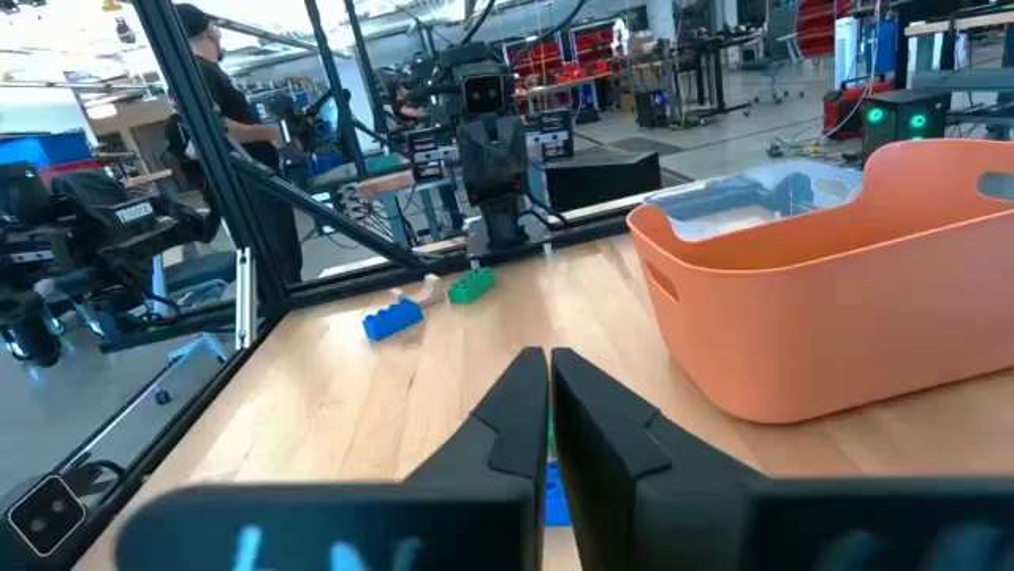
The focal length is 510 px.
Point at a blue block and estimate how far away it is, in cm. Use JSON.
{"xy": [396, 318], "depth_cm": 59.5}
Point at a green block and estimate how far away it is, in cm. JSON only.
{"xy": [469, 287], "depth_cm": 63.4}
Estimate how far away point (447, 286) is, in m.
0.703
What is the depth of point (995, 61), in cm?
299.3
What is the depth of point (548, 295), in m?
0.597
